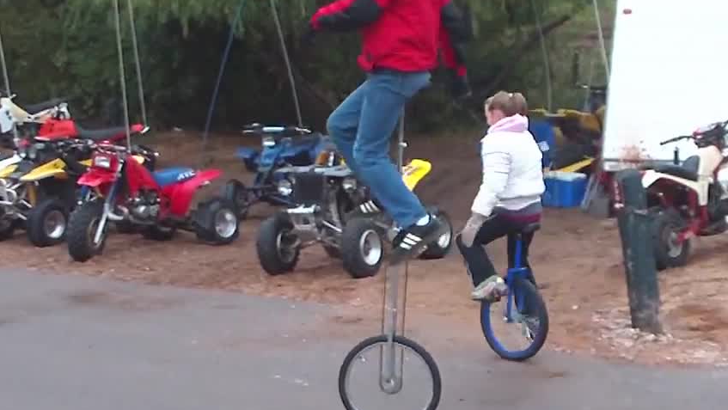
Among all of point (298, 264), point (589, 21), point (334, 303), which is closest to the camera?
point (334, 303)

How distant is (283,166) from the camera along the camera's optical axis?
15154 millimetres

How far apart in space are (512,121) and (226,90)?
16.8 meters

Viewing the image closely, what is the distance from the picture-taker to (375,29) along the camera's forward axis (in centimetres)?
641

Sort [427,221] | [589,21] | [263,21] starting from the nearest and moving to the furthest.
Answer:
[427,221] < [263,21] < [589,21]

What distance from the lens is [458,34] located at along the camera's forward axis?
685cm

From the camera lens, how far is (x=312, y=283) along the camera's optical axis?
37.0ft

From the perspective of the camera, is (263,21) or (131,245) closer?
(131,245)

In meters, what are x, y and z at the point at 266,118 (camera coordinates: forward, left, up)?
(24.29, 1.78, 1.58)

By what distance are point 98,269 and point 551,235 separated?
4.63m

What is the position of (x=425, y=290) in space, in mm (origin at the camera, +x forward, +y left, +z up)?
(10686, -489, -688)

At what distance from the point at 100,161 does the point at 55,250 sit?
119cm

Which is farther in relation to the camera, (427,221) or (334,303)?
(334,303)

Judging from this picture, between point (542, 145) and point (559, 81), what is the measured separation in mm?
8484

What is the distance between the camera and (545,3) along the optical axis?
1584 cm

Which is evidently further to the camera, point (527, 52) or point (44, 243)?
point (527, 52)

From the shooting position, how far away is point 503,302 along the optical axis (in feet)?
29.4

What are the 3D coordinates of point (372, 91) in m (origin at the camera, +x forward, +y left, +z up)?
(6.45, -0.04, 0.55)

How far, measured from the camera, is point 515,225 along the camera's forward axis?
7.87 meters

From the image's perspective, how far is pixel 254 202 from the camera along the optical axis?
1548cm

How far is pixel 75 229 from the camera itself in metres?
12.6

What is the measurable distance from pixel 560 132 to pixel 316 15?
1046 cm

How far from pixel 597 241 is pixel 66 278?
509 centimetres
